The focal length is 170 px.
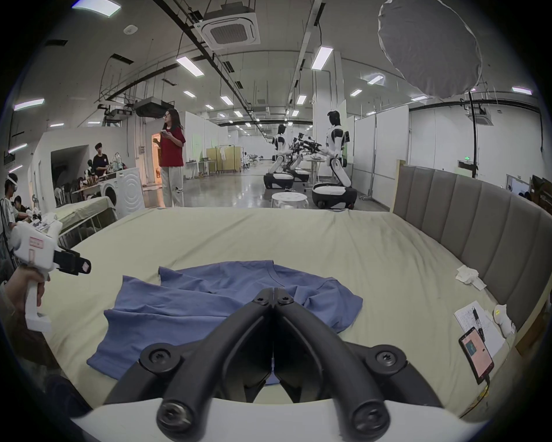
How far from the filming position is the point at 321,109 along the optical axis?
15.653ft

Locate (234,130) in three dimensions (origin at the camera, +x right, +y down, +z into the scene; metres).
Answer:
(-1.947, -4.310, 6.919)

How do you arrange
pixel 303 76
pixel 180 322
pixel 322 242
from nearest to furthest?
pixel 180 322
pixel 322 242
pixel 303 76

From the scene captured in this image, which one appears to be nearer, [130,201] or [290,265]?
[290,265]

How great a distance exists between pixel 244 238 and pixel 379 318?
54.3cm

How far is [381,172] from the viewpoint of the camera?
2.581 m

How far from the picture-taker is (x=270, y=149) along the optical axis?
7.031 metres

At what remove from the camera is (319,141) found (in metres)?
5.181

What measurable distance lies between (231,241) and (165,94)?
848.2cm

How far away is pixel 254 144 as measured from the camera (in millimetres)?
7007

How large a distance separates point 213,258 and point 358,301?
0.450 m

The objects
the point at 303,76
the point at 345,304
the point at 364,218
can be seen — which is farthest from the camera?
the point at 303,76

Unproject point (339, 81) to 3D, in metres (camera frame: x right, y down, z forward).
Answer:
(2.307, -5.010, 4.240)

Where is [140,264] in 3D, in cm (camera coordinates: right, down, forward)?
(-47.8, 15.5, 43.9)

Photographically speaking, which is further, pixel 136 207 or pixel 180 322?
pixel 136 207

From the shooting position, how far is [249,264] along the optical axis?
1.567ft

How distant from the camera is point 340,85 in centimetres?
430.6

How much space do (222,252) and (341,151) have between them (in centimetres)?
224.3

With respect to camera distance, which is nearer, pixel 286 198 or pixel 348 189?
pixel 286 198

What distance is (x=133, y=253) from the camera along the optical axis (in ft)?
1.637

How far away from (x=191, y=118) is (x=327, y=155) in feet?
21.325

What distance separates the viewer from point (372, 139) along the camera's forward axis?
8.871ft

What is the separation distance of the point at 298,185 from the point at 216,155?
4.726 m
